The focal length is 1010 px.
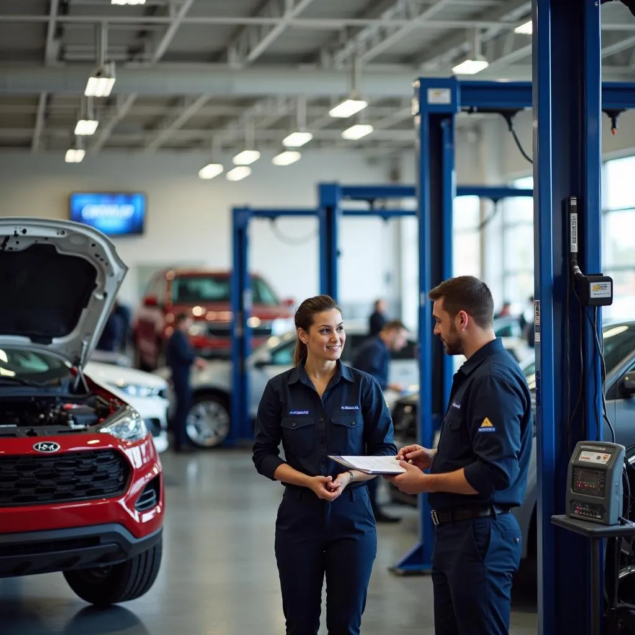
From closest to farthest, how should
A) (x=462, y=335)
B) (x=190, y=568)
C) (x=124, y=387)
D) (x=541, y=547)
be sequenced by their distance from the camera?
(x=462, y=335) → (x=541, y=547) → (x=190, y=568) → (x=124, y=387)

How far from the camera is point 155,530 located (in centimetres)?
532

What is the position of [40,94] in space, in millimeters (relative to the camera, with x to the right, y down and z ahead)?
(-4778, -3847, 17406)

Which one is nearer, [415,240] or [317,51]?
[317,51]

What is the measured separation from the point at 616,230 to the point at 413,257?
937 cm

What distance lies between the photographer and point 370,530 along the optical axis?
3.69 meters

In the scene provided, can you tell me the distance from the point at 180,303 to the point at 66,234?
10707 mm

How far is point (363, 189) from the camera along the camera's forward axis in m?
10.5

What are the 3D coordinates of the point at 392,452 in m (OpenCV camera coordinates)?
(0.29, 0.52, 3.83)

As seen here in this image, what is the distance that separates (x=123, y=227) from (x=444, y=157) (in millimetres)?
18539

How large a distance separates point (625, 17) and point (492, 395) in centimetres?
312

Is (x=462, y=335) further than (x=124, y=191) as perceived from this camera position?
No

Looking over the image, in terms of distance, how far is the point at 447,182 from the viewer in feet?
21.6

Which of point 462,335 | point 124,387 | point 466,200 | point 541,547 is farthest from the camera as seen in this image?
point 466,200

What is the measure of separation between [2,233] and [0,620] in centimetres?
217

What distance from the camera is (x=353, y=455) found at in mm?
3719

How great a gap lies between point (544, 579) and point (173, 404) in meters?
8.72

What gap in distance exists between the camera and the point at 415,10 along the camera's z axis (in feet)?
41.3

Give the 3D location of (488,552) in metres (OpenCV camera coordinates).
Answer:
(0.55, 0.76, 3.24)

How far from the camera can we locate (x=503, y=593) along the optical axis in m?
3.26

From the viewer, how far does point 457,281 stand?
11.1ft

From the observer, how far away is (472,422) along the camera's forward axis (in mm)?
3242

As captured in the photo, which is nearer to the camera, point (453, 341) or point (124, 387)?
point (453, 341)
